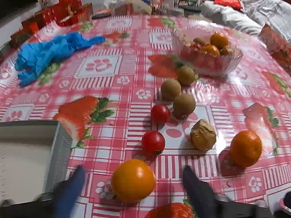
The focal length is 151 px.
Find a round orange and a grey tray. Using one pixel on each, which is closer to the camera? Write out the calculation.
Round orange: at (133, 180), depth ≈ 10.2 cm
Grey tray: at (59, 148), depth ≈ 12.8 cm
Depths: 10.2 < 12.8
Closer to the camera: round orange
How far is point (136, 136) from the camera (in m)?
0.160
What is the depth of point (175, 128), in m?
0.162
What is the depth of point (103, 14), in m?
0.588
